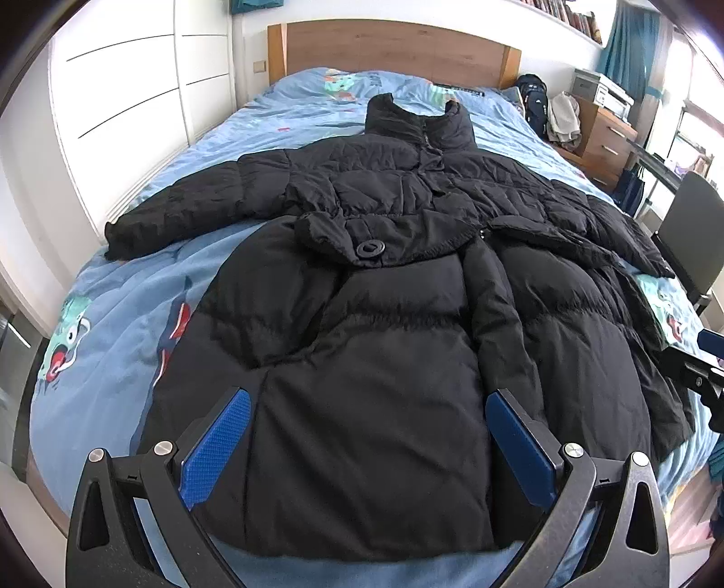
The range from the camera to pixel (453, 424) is 0.15 m.
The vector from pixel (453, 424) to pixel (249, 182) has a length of 0.40 m.
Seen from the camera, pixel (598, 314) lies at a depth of 0.20 m.
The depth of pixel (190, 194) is 0.35 m.
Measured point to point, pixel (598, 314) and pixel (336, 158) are 0.45 m apart.
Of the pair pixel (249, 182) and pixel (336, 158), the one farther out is pixel (336, 158).
